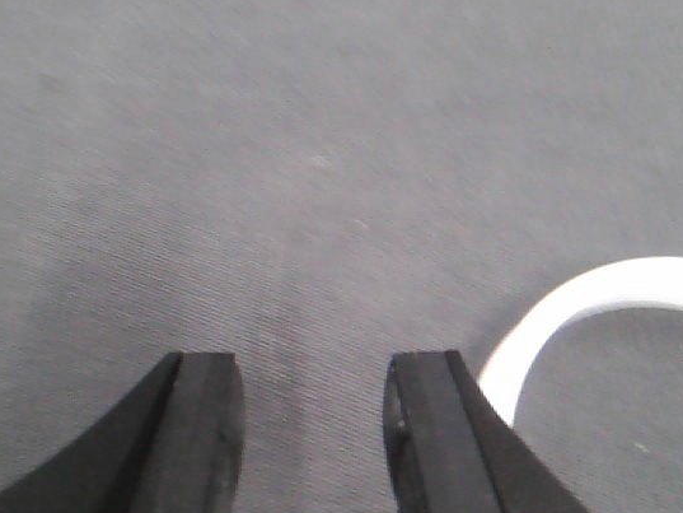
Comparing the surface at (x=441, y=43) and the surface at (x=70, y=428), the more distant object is the surface at (x=441, y=43).
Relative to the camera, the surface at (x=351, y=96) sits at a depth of 28.9 cm.
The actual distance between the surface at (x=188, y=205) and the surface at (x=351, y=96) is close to 9.2 cm.
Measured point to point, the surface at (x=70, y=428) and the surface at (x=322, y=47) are 20.0 cm apart.
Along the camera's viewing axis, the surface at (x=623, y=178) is 27.8 cm out.
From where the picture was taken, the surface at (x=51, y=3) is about 29.7 cm away.
